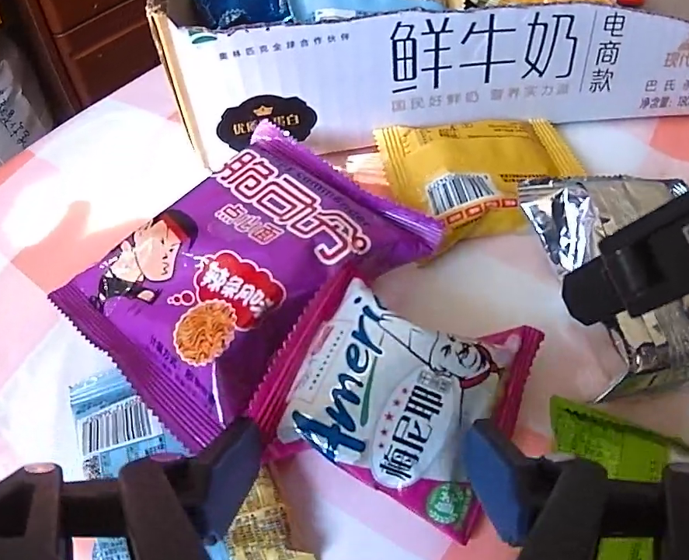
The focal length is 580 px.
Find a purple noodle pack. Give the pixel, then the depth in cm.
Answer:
(233, 269), 17.8 cm

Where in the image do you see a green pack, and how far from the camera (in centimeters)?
(628, 448), 15.8 centimeters

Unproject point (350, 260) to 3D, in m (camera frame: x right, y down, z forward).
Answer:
(0.002, -0.006, 0.181)

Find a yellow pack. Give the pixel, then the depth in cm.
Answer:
(472, 177), 21.6 cm

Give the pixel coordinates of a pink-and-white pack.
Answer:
(403, 394)

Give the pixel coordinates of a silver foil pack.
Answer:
(673, 339)

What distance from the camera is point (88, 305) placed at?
186mm

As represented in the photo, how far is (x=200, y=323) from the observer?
0.169 m

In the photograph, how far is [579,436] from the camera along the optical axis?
0.537ft

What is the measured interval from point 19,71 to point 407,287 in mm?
604

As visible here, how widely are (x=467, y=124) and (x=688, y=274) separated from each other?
0.482 feet

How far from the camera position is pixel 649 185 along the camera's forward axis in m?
0.200

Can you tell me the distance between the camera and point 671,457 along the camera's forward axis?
0.155 meters

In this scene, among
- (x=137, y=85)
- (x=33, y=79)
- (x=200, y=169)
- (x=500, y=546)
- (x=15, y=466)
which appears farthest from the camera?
(x=33, y=79)

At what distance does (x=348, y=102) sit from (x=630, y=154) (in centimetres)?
13.7

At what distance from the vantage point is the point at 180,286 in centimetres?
17.9

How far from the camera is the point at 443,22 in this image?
0.679 ft

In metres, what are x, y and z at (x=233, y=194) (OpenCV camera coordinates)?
(-0.039, -0.030, 0.199)

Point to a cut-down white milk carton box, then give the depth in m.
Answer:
(450, 71), 0.227 m

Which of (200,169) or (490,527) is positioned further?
(200,169)

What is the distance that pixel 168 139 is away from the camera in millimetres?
278

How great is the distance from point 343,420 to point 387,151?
0.128 meters

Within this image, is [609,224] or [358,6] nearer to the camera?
[609,224]
